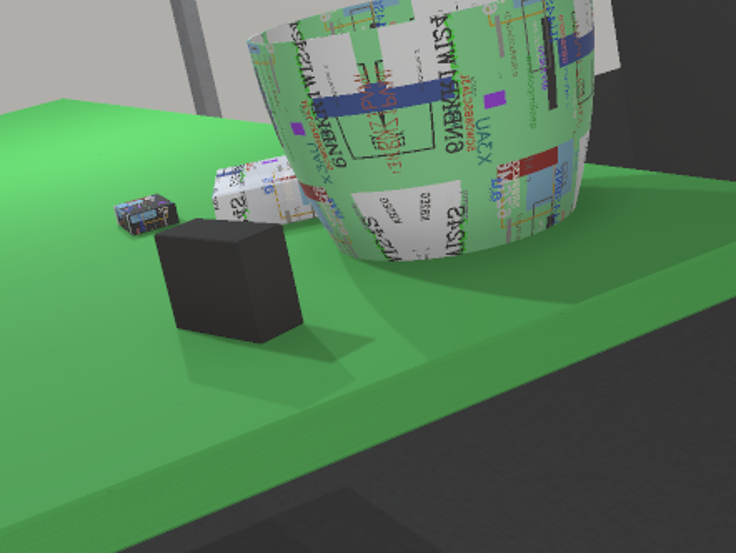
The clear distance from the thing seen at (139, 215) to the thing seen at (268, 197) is 3.7 cm.
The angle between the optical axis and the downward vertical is 73 degrees.
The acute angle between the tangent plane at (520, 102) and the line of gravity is 9 degrees.
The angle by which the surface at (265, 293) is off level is 90 degrees.
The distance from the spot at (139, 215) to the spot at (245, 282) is 35.0 cm.
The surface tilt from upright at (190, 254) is 0 degrees.
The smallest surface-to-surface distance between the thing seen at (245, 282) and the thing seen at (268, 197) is 18.2 cm.
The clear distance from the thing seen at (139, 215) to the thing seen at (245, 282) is 26.5 cm.
